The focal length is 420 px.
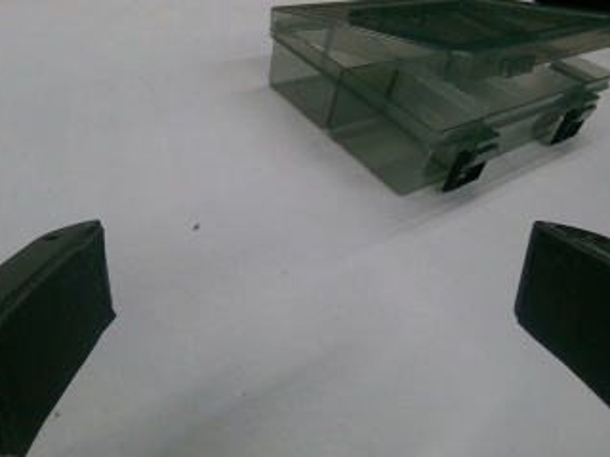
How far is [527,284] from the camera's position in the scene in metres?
0.094

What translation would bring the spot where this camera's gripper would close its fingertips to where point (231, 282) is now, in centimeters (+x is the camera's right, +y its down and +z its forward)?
(-3.0, 2.0, 5.3)

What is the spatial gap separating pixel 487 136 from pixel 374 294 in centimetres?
10.5

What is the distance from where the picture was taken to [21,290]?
6.1cm

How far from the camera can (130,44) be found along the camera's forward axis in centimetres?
28.3

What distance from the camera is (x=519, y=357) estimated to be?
0.562 ft

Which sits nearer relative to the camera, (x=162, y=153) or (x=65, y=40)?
(x=162, y=153)

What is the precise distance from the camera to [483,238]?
217 millimetres

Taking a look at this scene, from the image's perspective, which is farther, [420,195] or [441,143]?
[420,195]

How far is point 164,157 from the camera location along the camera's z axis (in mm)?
209

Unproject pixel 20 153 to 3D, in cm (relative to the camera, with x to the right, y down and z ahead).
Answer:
(-13.9, -3.7, 18.9)

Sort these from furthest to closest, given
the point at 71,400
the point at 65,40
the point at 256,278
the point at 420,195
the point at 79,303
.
the point at 65,40
the point at 420,195
the point at 256,278
the point at 71,400
the point at 79,303

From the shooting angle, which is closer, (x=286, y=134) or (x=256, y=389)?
(x=256, y=389)

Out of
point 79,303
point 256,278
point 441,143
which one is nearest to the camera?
point 79,303

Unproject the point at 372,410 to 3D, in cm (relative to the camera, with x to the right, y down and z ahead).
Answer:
(2.3, 6.2, 14.2)

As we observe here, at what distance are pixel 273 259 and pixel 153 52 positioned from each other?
196mm

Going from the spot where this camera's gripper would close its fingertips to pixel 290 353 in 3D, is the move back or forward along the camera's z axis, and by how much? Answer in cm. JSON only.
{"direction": "forward", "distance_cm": 3.8}

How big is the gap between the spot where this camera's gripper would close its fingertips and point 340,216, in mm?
95

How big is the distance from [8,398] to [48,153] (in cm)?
17.1

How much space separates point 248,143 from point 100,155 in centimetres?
7.8

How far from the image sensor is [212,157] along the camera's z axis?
0.216 m

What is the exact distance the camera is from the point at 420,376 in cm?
15.5

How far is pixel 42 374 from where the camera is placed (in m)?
0.065

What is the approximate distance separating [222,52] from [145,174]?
14.8 centimetres

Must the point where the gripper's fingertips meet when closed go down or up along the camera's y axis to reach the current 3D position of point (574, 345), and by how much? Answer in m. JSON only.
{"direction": "down", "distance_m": 0.021}

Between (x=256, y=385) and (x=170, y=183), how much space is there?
0.107m

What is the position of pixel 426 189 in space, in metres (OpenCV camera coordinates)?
(0.066, -0.022, 0.235)
